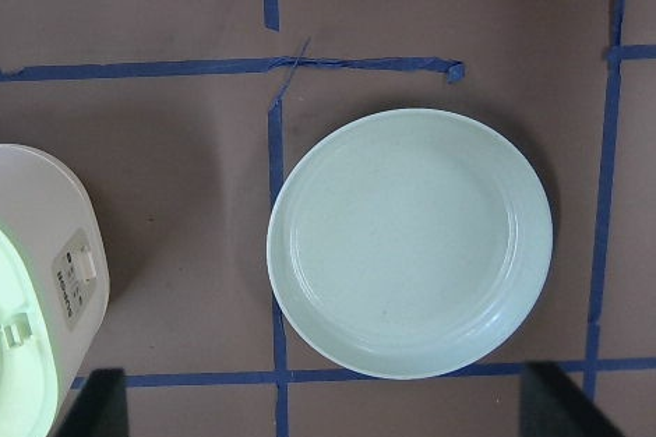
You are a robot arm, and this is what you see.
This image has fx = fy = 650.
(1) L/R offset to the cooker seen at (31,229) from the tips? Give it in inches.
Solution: left: 5.4 inches
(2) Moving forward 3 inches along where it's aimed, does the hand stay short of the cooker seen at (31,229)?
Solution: yes
